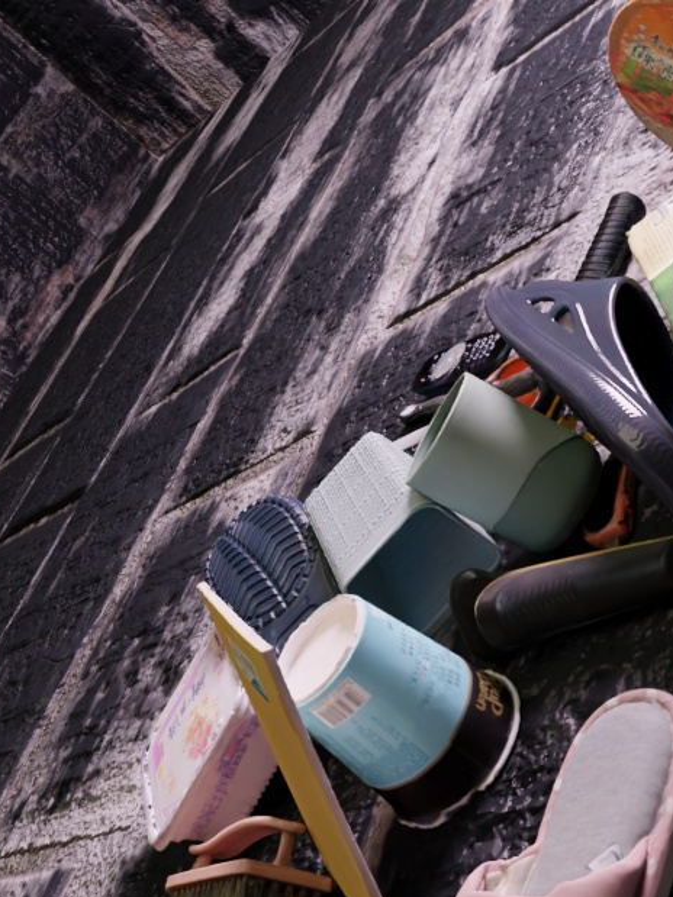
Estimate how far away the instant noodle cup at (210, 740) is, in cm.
98.3
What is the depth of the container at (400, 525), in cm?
93.1
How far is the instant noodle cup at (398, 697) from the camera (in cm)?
79.5
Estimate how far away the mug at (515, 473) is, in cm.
86.5
